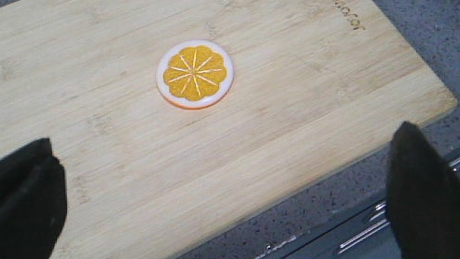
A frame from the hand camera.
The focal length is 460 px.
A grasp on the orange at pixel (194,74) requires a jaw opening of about fifty-five millimetres.
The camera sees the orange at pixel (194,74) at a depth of three hundred thirty-five millimetres.
